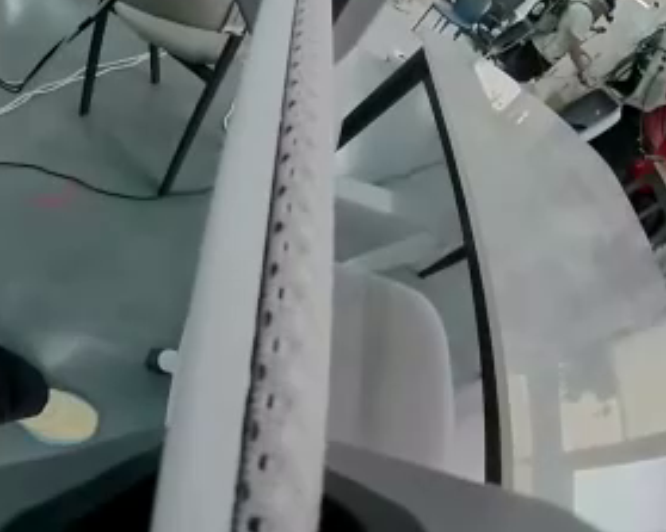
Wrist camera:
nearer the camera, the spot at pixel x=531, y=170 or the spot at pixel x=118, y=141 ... The spot at pixel x=531, y=170.
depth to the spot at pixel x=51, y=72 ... 96.1 cm.
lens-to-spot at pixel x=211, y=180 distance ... 114.1 cm.
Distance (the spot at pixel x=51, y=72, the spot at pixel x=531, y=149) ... 149.2 cm.
